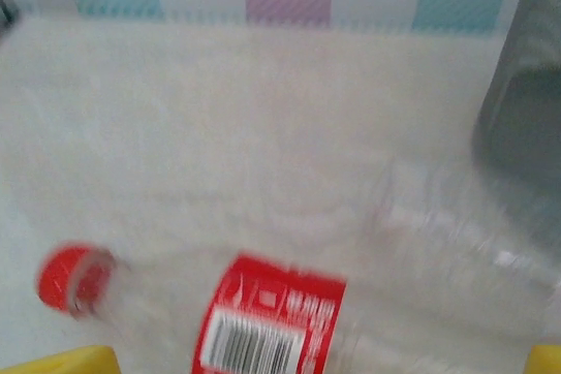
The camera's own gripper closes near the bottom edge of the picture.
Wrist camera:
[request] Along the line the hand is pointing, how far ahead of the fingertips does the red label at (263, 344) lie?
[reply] 3.6 cm
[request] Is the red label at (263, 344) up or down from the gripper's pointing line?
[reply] Down
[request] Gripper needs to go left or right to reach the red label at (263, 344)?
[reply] Left
